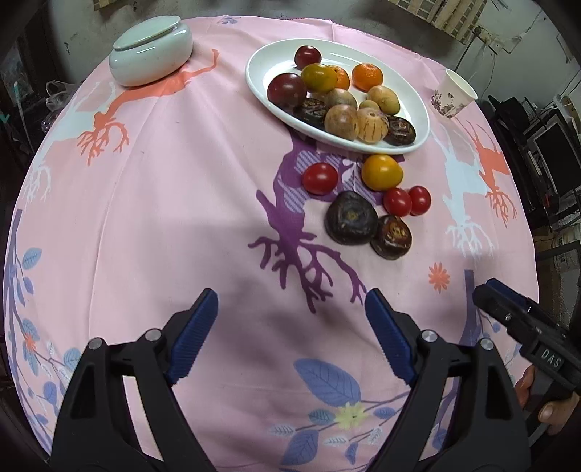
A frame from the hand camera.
Range to the spot at (263,413)?
A. 20 centimetres
B. 14 centimetres
-> B.
Estimate, in the real 3D scene, the distance from the spot at (306,336) to the spot at (332,163).
A. 17 centimetres
B. 8 centimetres
-> A.
Identify whichever of the spot at (332,163) and the spot at (205,408) lies farther from the camera.
A. the spot at (332,163)
B. the spot at (205,408)
-> A.
What depth does the camera see the spot at (474,157) at?
A. 27 centimetres
B. 40 centimetres
C. 57 centimetres
-> A.
Along the viewing direction, how far away is the spot at (306,336)?
A. 17 centimetres
B. 8 centimetres
-> A.
how far away is the spot at (306,253) from the camera in this shot
A. 80 centimetres
B. 18 centimetres
C. 38 centimetres
D. 170 centimetres
-> B.
